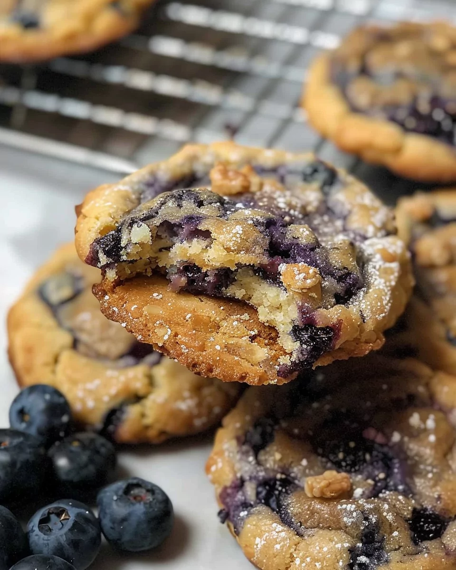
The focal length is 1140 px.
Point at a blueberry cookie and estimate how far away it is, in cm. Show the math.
Position in the image: (245, 261)
Edge pixels: (76, 236), (409, 286)
Span in the image = sqrt((409 - 76)^2 + (286 - 236)^2) = 337 px
Real span ≈ 7.6 cm
Distance from the camera = focal length * real span / span in the image = 1140 * 7.6 / 337 = 25.7 cm
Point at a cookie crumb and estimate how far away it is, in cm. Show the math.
Position in the image: (327, 485)
Edge pixels: (304, 488), (351, 482)
Span in the image = sqrt((351 - 304)^2 + (488 - 482)^2) = 47 px
Real span ≈ 1.1 cm
Distance from the camera = focal length * real span / span in the image = 1140 * 1.1 / 47 = 26.7 cm
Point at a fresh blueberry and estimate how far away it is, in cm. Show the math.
Position in the image: (135, 515)
Edge pixels: (98, 494), (169, 533)
Span in the image = sqrt((169 - 98)^2 + (533 - 494)^2) = 81 px
Real span ≈ 1.9 cm
Distance from the camera = focal length * real span / span in the image = 1140 * 1.9 / 81 = 26.7 cm
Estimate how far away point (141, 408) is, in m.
0.295
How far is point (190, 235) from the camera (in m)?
0.257
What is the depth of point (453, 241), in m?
0.323
